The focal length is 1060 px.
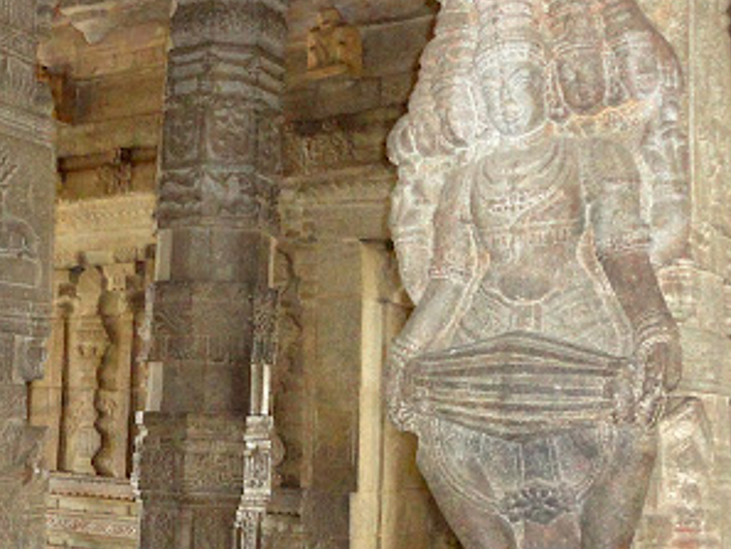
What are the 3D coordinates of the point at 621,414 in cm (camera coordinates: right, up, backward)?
(67, -37, -292)

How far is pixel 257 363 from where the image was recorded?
5914 mm

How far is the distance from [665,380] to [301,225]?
6327 millimetres

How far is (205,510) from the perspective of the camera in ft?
18.5

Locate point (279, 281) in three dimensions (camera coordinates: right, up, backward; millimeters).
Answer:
(-753, -64, -9168)

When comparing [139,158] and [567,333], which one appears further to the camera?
[139,158]

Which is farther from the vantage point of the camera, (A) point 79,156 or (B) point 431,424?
(A) point 79,156

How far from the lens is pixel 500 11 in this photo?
127 inches

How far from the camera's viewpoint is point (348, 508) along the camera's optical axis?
8498 millimetres

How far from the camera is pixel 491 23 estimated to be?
323 cm

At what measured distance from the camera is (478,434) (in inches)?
121

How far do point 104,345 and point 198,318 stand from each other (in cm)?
499

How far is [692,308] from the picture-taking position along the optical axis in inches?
140

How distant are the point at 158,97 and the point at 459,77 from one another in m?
7.39

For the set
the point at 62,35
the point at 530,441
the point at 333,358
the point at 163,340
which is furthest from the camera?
the point at 62,35

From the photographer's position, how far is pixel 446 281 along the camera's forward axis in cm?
322

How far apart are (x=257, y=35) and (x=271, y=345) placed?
1.77 m

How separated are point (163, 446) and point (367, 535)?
3403mm

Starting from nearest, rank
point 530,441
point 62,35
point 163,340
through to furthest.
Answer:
1. point 530,441
2. point 163,340
3. point 62,35

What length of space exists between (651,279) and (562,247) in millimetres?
254

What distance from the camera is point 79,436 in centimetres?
1038

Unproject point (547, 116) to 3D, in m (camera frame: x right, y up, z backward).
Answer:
(0.52, 0.46, -3.18)

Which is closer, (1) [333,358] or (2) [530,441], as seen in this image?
(2) [530,441]
